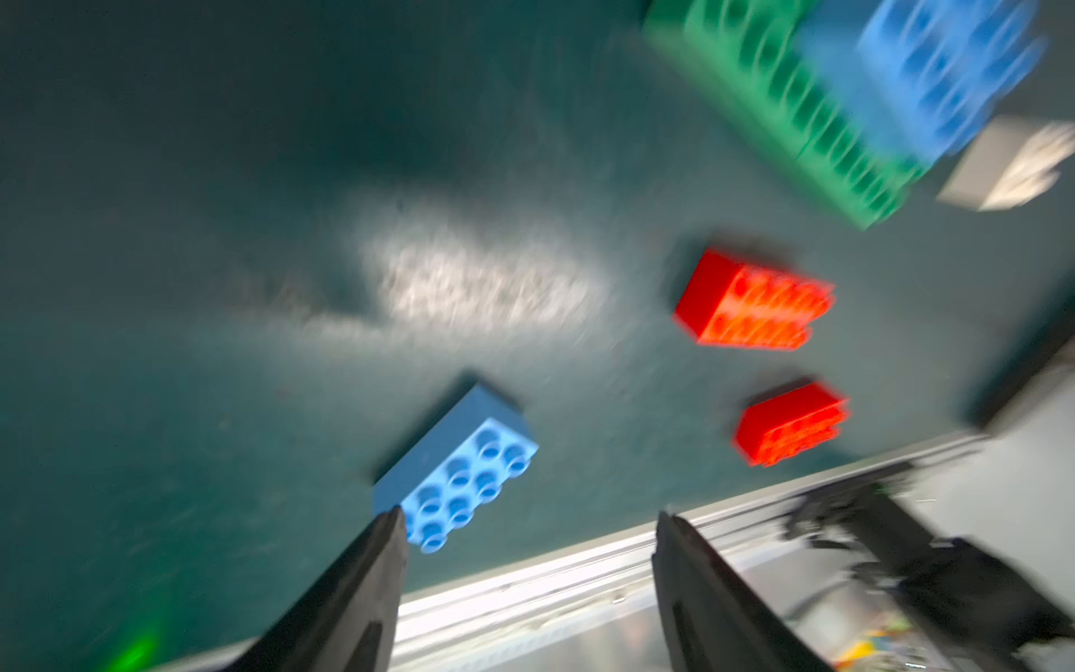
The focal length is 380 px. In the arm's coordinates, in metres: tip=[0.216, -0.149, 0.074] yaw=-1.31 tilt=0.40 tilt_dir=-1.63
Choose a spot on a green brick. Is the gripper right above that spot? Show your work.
Green brick: at (725, 40)
Spot straight below the gripper: (469, 373)
Gap right in the image: about 0.072 m
Gap up in the image: about 0.098 m
Image right, in the arm's axes = (cos(yaw), sin(yaw)) = (cos(-1.31), sin(-1.31)) = (0.258, -0.966)
Image up, in the arm's axes = (-sin(yaw), cos(yaw)) = (0.966, 0.258)
Move = gap right * image right + gap up * image up = 0.072 * (0.258, -0.966) + 0.098 * (0.966, 0.258) = (0.113, -0.044) m
Goal = tip + move = (0.216, -0.149) + (0.113, -0.044) = (0.329, -0.193) m
Distance to move = sqrt(0.113^2 + (-0.044)^2) = 0.121 m
Lined up (within 0.02 m)? 0.121 >= 0.02, so no
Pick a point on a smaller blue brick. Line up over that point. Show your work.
Smaller blue brick: at (476, 451)
Spot straight below the gripper: (469, 373)
Gap right in the image: about -0.005 m
Gap up in the image: about -0.018 m
Image right, in the arm's axes = (cos(yaw), sin(yaw)) = (cos(-1.31), sin(-1.31)) = (0.258, -0.966)
Image up, in the arm's axes = (-sin(yaw), cos(yaw)) = (0.966, 0.258)
Move = gap right * image right + gap up * image up = -0.005 * (0.258, -0.966) + (-0.018) * (0.966, 0.258) = (-0.019, 0.000) m
Goal = tip + move = (0.216, -0.149) + (-0.019, 0.000) = (0.197, -0.149) m
Distance to move = sqrt((-0.019)^2 + 0.000^2) = 0.019 m
Lined up already (within 0.02 m)? 0.019 < 0.02, so yes
